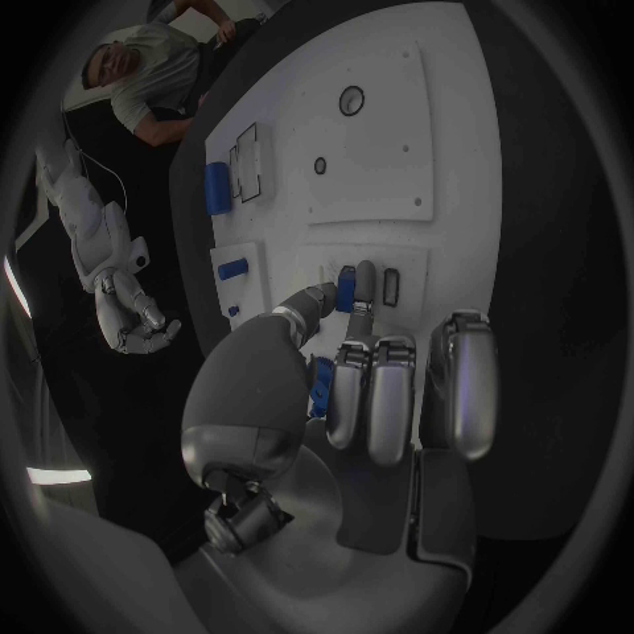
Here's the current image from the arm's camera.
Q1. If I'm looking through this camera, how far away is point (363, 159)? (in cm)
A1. approx. 11.2 cm

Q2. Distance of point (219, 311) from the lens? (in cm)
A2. approx. 37.9 cm

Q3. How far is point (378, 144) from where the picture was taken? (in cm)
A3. approx. 10.3 cm

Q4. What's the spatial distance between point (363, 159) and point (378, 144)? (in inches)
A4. approx. 0.6 in

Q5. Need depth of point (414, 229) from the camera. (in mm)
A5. approx. 116 mm

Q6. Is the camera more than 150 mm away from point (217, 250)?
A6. yes

